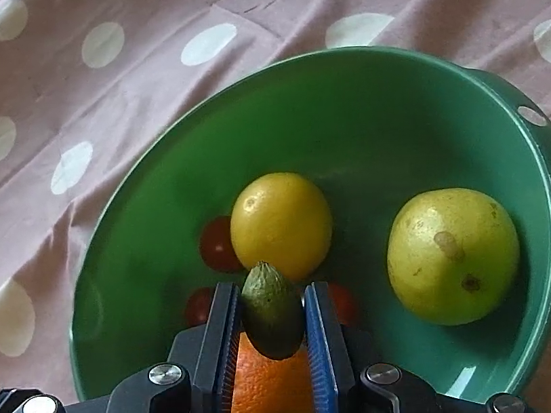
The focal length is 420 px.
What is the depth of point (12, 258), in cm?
38.1
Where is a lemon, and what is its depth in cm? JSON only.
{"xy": [280, 224], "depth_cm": 19.2}
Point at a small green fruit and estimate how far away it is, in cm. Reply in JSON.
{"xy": [270, 318], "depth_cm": 11.4}
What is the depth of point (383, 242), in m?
0.21
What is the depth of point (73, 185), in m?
0.40
